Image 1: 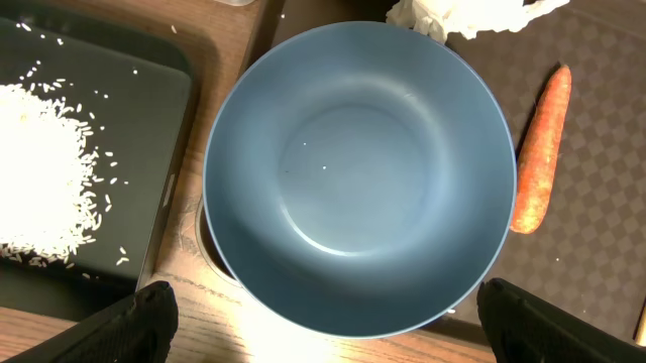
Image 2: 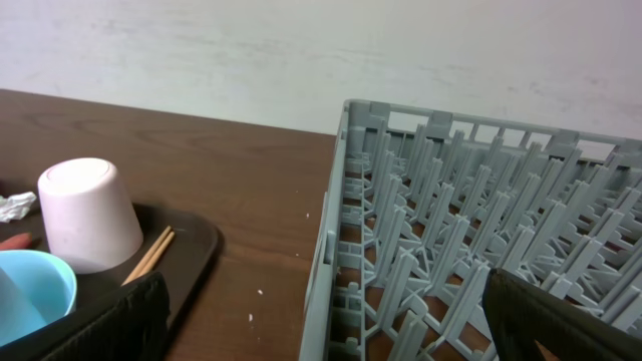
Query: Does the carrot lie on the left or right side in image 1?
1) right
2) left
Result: 1) right
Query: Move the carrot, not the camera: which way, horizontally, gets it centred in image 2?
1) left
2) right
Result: 2) right
